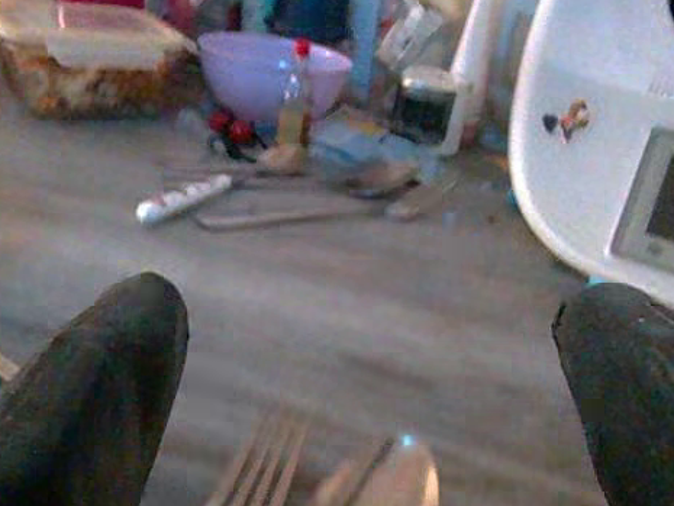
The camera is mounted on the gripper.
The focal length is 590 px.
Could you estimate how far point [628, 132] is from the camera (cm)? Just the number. 34.4
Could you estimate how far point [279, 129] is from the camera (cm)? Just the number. 45.8
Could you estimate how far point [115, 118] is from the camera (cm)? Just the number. 47.6
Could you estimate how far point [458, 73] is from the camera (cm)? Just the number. 53.8
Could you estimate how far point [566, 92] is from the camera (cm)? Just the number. 35.8
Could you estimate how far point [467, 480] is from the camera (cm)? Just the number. 20.7
